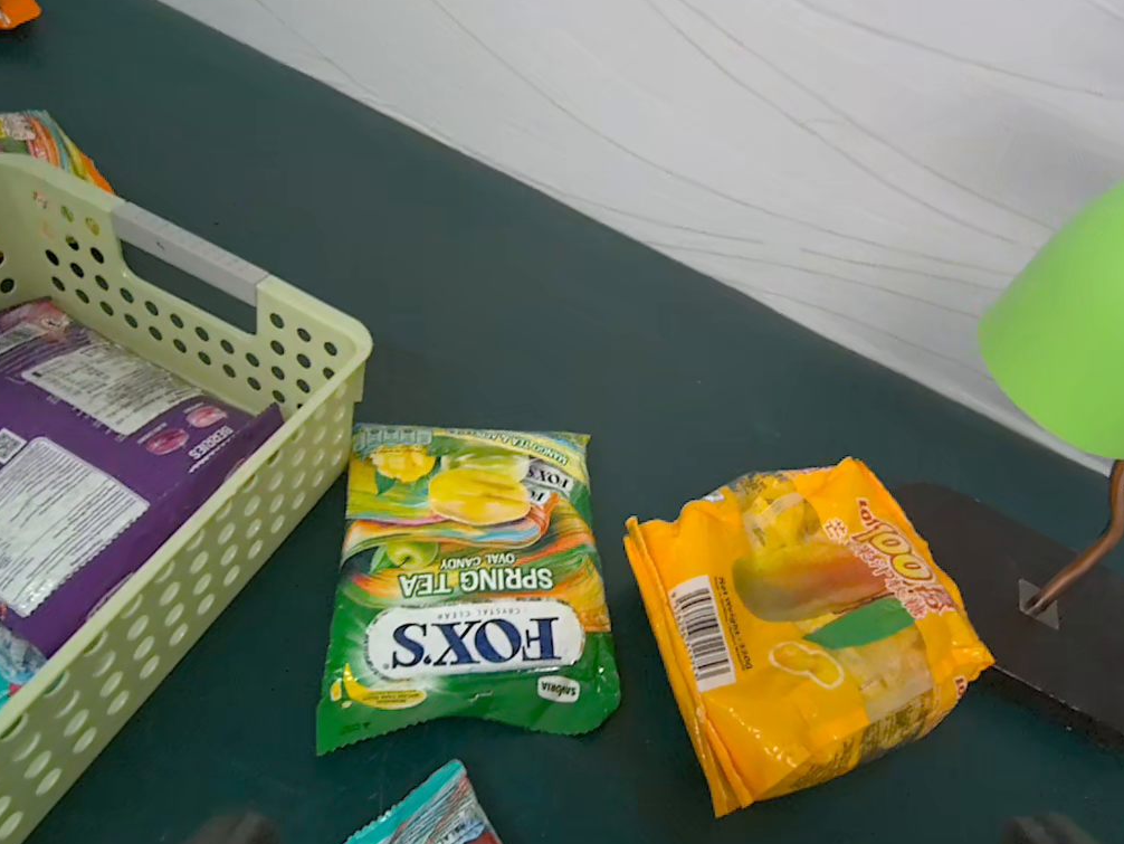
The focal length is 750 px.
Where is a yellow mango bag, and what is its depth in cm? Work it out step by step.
Location: (821, 646)
Endpoints: (764, 473), (863, 762)
Size in the image = sqrt((863 - 764)**2 + (762 - 473)**2) = 305 px
Real size ~ 15.0 cm
Distance = focal length * real size / size in the image = 750 * 15.0 / 305 = 36.9 cm
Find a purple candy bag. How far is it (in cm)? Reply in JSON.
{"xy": [17, 455], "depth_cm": 33.2}
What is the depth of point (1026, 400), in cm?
31.0
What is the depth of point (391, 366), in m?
0.472
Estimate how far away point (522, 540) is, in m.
0.393
